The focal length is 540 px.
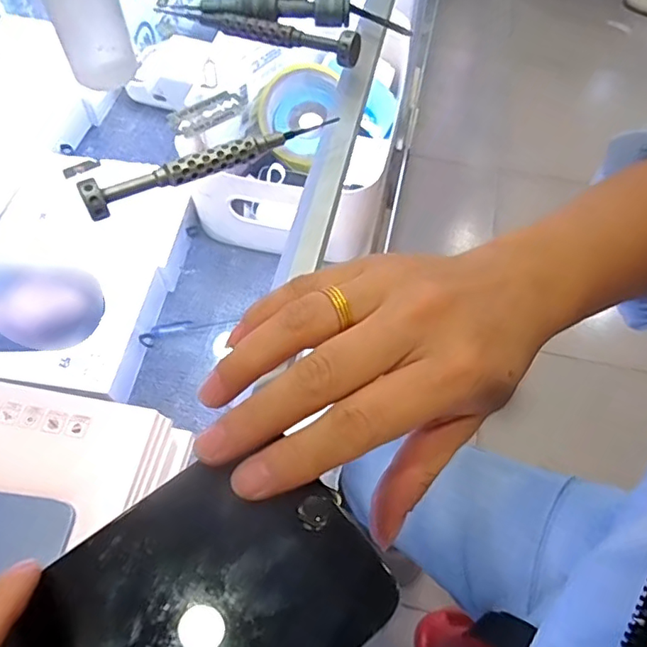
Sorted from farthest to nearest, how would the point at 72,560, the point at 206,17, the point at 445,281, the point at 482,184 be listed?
the point at 482,184 → the point at 206,17 → the point at 445,281 → the point at 72,560

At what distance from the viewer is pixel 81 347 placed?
18.35 inches

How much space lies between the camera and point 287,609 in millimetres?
156

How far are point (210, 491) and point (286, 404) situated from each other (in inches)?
1.50

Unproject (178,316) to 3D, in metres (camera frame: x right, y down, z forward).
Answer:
(-0.144, -0.007, 0.539)

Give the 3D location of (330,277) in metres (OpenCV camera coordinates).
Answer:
(0.003, -0.017, 0.203)

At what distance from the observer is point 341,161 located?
0.923ft

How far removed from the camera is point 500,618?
466 millimetres

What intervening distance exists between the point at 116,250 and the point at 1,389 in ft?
0.563

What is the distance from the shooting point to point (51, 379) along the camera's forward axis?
0.449 meters

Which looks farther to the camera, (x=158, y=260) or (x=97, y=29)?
(x=158, y=260)

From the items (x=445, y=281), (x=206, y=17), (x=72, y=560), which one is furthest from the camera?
(x=206, y=17)

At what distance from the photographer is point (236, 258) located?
0.573 meters

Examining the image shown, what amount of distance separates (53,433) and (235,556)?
28.9 cm

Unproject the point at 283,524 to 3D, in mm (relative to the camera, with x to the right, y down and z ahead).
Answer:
(-13, 63, 169)

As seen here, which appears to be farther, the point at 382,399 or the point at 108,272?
the point at 108,272

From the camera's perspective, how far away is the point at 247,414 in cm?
17.5

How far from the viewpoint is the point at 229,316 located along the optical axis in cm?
54.1

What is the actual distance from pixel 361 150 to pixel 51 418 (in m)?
0.410

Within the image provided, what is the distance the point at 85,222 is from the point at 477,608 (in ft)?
1.793

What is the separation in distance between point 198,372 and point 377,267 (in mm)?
344

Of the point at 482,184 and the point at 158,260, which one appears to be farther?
the point at 482,184

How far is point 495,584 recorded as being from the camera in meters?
0.504
